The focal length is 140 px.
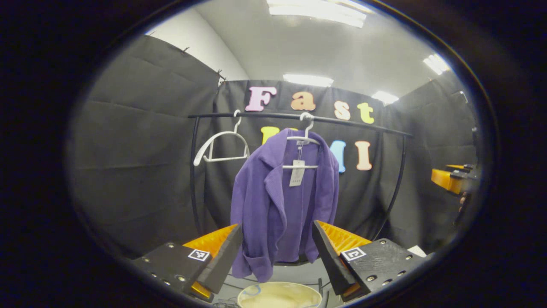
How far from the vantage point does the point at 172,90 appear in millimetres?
702

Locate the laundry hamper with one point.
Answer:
(280, 295)

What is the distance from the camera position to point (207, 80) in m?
1.071

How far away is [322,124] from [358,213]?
1014 mm

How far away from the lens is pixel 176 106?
2.566ft

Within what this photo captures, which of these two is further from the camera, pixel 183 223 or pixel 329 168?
pixel 183 223

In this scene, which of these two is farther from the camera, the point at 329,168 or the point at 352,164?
the point at 352,164

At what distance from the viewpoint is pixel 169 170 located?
740 millimetres

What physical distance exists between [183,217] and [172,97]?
1039 millimetres

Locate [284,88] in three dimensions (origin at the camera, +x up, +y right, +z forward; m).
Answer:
(0.797, 0.110, 1.250)

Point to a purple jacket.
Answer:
(281, 196)

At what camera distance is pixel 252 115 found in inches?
18.12

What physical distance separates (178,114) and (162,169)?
19.31 inches

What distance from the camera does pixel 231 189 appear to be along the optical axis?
1.042 meters

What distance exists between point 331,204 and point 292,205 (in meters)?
0.157

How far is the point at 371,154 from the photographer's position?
105.5 cm

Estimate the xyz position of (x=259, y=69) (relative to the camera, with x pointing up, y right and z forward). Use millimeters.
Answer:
(2280, -348, 2551)

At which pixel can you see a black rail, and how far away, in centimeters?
(354, 124), 41.7 centimeters

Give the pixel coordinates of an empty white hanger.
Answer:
(220, 147)

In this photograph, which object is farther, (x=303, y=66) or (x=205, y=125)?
(x=303, y=66)

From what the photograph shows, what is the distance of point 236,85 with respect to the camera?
4.160ft
